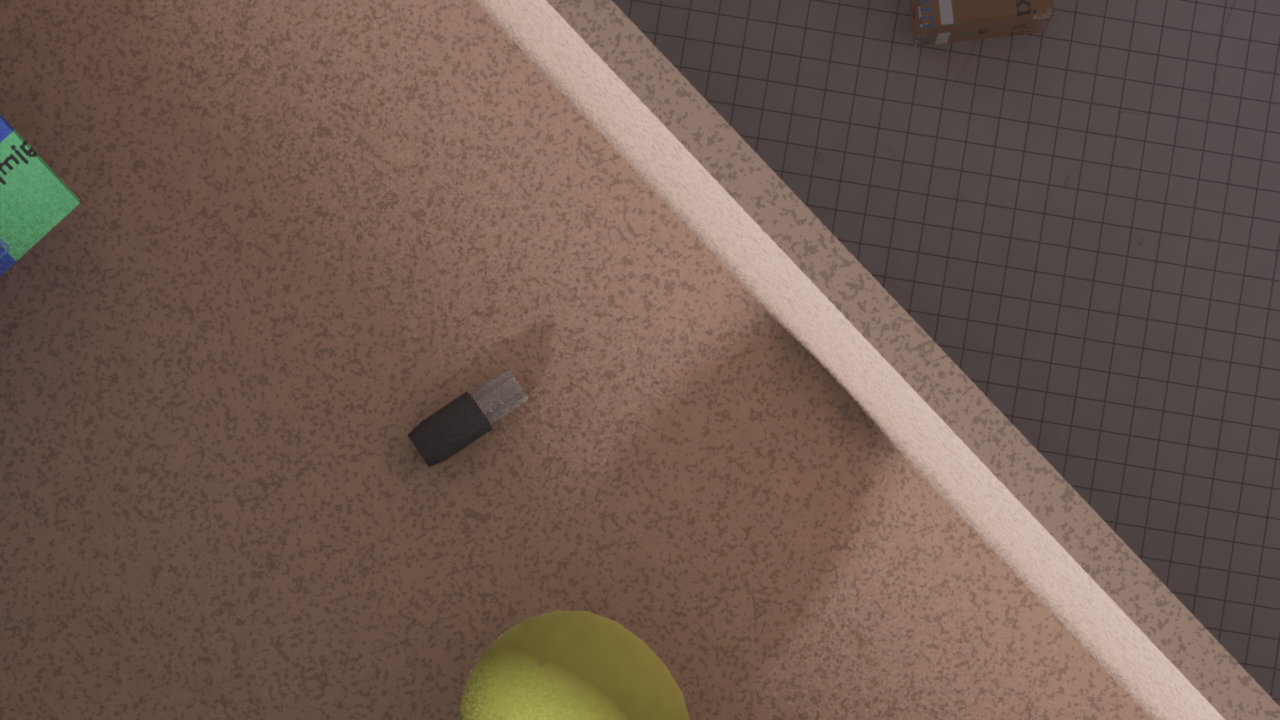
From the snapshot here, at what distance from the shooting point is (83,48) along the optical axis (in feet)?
5.01

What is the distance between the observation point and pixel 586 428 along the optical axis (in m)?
1.51

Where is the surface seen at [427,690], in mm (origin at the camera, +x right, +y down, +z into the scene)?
(-68, 105, 1507)

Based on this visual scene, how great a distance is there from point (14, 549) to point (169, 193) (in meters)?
0.12

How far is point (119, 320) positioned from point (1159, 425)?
0.34 meters

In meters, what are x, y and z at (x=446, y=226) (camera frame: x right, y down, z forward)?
(-0.062, -0.043, 1.522)

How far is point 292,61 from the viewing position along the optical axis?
152.7 centimetres

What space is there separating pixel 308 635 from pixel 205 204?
0.14 meters

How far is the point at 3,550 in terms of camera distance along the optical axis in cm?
151.2

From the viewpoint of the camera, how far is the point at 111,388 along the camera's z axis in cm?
151.7

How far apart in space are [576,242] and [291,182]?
0.09 meters

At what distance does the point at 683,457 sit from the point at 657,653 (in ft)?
0.21

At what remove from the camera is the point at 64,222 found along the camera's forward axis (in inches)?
59.94

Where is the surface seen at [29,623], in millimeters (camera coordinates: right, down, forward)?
(-195, 84, 1510)

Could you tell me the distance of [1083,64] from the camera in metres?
1.53

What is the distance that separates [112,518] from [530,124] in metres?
0.18

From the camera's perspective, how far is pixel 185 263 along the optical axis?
152.1 cm

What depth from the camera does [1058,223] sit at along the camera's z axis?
1523mm
